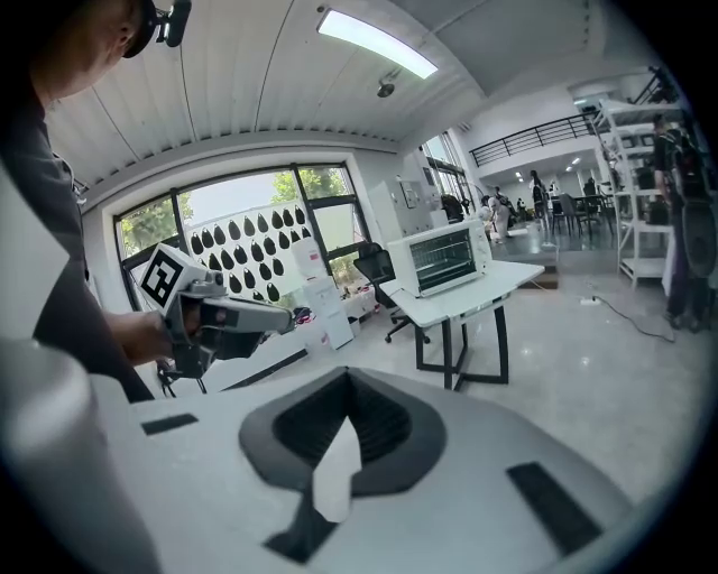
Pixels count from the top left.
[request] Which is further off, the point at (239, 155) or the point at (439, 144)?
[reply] the point at (439, 144)
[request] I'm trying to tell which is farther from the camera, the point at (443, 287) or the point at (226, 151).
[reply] the point at (226, 151)
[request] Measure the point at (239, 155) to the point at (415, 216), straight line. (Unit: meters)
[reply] roughly 2.61 meters
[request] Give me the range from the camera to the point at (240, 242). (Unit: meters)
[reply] roughly 1.94 meters
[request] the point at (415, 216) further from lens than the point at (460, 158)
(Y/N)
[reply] N
